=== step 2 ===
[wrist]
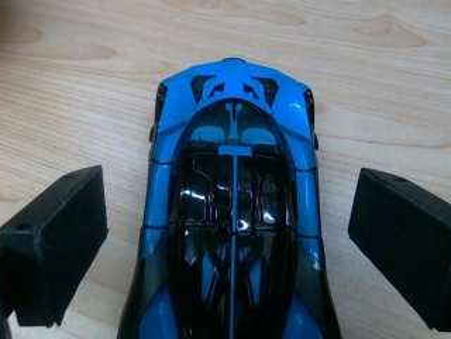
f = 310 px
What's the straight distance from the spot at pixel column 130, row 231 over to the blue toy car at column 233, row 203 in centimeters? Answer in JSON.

{"value_cm": 6.0}

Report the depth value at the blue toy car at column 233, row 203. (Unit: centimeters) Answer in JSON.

{"value_cm": 8.8}

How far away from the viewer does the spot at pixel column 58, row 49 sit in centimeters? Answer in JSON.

{"value_cm": 16.9}

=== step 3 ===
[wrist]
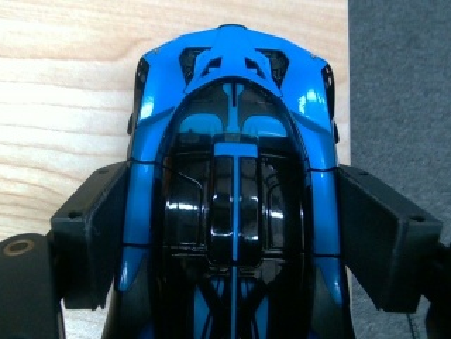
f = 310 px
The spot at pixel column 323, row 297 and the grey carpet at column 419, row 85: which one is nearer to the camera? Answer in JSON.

{"value": "spot at pixel column 323, row 297"}

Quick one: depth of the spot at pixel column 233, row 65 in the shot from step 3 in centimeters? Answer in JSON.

{"value_cm": 9.1}

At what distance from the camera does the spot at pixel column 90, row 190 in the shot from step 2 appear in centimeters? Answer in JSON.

{"value_cm": 7.9}

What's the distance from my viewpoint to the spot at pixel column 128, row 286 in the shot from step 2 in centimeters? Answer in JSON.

{"value_cm": 11.7}

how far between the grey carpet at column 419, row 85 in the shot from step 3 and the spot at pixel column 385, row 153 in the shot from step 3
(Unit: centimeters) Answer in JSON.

{"value_cm": 23.3}

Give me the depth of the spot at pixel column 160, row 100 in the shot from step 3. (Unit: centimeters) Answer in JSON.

{"value_cm": 8.7}

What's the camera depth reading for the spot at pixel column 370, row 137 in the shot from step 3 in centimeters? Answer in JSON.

{"value_cm": 82.7}

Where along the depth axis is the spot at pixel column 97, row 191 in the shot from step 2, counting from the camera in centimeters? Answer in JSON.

{"value_cm": 8.3}

